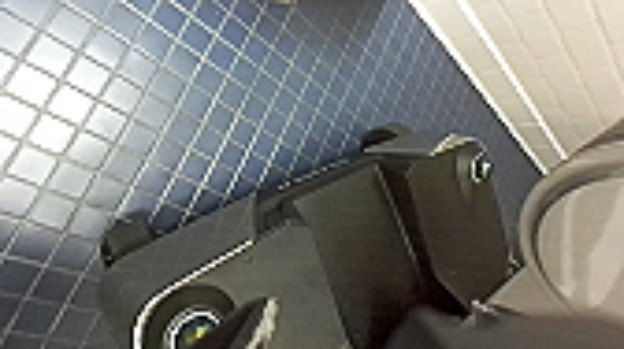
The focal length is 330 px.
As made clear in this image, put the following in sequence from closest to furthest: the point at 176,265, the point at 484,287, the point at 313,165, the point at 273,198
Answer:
the point at 176,265
the point at 273,198
the point at 484,287
the point at 313,165

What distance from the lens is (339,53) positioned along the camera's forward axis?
757 mm

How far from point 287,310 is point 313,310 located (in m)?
0.038

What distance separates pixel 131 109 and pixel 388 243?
47.7 centimetres

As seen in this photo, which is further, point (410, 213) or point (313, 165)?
point (313, 165)

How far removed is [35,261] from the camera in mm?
497

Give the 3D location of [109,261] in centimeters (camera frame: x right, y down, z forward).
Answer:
(-26.6, 10.5, 44.7)

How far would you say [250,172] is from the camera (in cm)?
66.4

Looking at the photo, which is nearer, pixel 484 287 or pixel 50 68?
pixel 50 68

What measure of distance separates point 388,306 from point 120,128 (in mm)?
520

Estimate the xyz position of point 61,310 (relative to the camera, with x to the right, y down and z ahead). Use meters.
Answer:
(-0.384, 0.198, 0.517)

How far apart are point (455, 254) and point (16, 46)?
74.6cm

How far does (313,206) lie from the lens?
488 mm

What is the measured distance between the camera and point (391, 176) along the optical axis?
54.1 centimetres

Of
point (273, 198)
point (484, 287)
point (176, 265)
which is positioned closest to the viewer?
point (176, 265)

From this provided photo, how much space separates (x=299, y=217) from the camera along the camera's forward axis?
0.447 meters

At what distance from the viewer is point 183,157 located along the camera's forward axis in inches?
23.58

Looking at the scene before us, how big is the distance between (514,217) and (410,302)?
35.50 inches

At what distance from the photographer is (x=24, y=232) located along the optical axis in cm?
48.8

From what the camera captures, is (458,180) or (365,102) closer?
(458,180)

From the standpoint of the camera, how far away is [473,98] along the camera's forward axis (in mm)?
1046

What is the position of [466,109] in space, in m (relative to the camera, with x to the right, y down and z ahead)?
(0.490, -0.230, 1.029)

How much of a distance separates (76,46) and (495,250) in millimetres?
804
